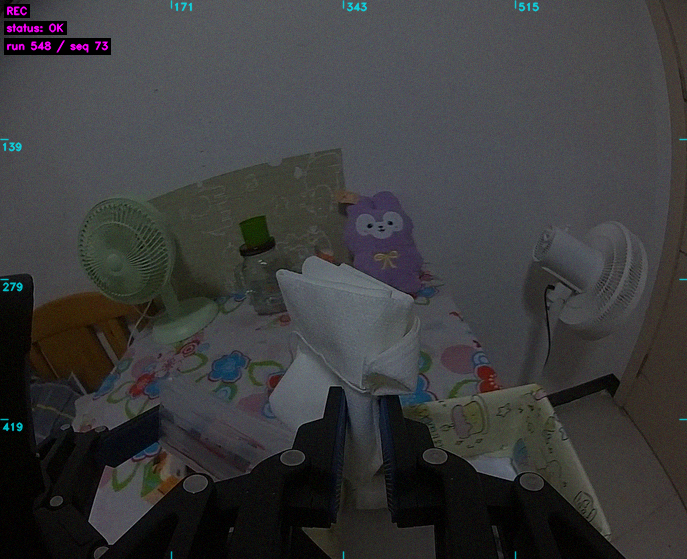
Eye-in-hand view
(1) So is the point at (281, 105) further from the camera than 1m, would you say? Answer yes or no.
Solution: no
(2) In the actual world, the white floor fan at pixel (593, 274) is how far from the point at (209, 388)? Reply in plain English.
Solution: Going straight from the white floor fan at pixel (593, 274) to the point at (209, 388) covers 0.766m.
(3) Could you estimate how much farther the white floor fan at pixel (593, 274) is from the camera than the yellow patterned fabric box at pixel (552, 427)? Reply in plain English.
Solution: How much farther the white floor fan at pixel (593, 274) is than the yellow patterned fabric box at pixel (552, 427) from the camera: 0.340m.
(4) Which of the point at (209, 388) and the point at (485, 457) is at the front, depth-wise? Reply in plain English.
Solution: Of the point at (209, 388) and the point at (485, 457), nearest the camera position is the point at (485, 457).
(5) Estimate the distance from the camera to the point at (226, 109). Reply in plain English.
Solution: The camera sees the point at (226, 109) at a depth of 0.568m.
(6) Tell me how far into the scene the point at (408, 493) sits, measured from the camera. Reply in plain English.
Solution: Looking through the camera, the point at (408, 493) is about 0.061m away.
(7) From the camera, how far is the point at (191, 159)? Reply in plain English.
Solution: The point at (191, 159) lies at roughly 0.608m from the camera.
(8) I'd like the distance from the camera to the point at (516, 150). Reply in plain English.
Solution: The distance from the camera to the point at (516, 150) is 0.606m.
